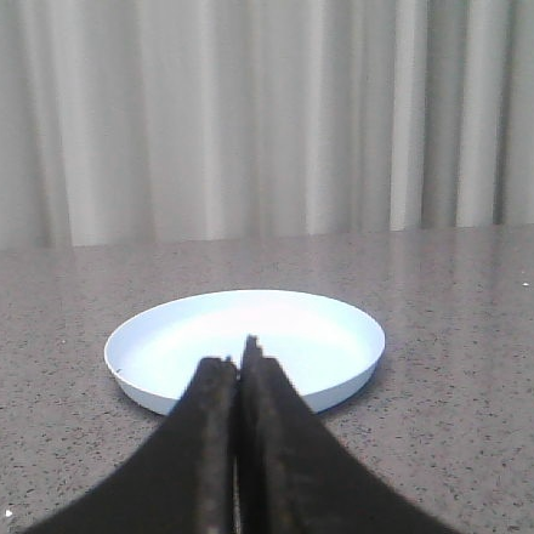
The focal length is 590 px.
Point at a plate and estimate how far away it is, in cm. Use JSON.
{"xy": [313, 334], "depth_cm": 44.7}
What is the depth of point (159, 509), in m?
0.067
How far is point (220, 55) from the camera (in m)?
0.698
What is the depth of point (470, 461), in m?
0.289
